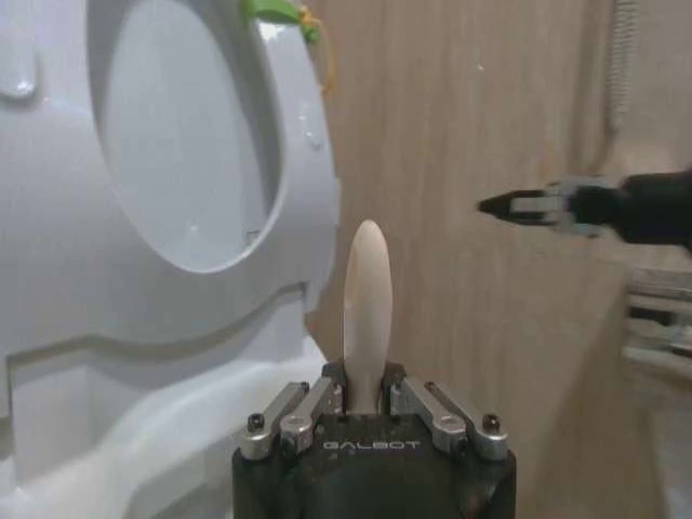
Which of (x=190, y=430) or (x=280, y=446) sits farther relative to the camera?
(x=190, y=430)

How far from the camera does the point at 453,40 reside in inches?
27.44

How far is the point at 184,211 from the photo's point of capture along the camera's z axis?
41.5 centimetres

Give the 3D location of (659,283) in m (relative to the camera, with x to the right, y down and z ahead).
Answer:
(0.483, 0.025, 0.548)

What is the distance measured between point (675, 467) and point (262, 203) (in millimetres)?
672

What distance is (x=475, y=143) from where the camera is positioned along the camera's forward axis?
69.3cm

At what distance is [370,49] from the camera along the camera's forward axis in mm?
799

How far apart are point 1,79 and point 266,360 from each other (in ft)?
1.11

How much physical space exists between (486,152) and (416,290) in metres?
0.26

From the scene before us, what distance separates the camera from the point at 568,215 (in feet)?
1.01

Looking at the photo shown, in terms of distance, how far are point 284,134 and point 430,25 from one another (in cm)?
44.8

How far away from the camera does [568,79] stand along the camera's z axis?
60.3cm

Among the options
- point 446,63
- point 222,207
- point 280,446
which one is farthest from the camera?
point 446,63

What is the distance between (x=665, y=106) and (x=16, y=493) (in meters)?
0.86

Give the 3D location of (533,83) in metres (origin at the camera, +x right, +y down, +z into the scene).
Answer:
(0.330, -0.243, 0.632)

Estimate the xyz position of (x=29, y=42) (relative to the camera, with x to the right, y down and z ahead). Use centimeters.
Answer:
(-23.3, -12.0, 25.4)

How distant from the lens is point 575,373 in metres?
0.63

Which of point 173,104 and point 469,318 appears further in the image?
point 469,318

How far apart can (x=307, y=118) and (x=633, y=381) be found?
23.96 inches

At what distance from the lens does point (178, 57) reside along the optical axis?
408 mm

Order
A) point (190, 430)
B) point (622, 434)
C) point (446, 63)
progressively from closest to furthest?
point (190, 430), point (622, 434), point (446, 63)

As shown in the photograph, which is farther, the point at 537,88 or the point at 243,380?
the point at 537,88

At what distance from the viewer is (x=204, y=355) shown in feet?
1.37
